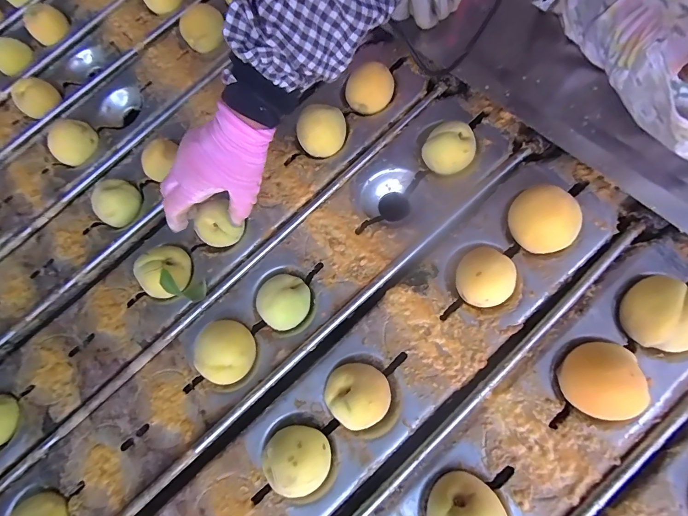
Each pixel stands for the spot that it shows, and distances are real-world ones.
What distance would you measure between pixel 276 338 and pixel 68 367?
10.67 inches

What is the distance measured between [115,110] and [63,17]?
0.818 feet

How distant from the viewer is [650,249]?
14.54 inches

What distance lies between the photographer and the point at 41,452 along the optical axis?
16.18 inches

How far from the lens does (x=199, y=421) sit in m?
0.397

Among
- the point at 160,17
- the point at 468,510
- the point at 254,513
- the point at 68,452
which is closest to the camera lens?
the point at 468,510

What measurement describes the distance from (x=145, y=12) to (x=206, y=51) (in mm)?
169

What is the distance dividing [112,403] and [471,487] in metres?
0.409

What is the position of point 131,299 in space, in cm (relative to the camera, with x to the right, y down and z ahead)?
(-27.9, 5.4, 45.7)

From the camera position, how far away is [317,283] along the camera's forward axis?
423 millimetres

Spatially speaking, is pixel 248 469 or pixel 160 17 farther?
pixel 160 17

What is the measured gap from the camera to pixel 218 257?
1.484 ft

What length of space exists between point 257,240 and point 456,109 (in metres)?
0.308

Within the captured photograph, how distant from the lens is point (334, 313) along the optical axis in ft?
1.331

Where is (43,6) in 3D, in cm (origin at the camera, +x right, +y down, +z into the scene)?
(-54.3, -45.4, 62.6)

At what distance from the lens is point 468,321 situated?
15.02 inches

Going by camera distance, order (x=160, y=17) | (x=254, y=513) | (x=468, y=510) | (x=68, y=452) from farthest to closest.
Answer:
(x=160, y=17) → (x=68, y=452) → (x=254, y=513) → (x=468, y=510)

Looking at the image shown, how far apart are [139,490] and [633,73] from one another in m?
0.669

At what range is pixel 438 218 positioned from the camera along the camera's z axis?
1.365ft

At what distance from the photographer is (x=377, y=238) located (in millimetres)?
422

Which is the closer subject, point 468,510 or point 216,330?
point 468,510

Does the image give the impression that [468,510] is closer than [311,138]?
Yes

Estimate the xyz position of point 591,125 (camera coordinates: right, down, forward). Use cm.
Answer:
(28.7, -15.4, 40.3)
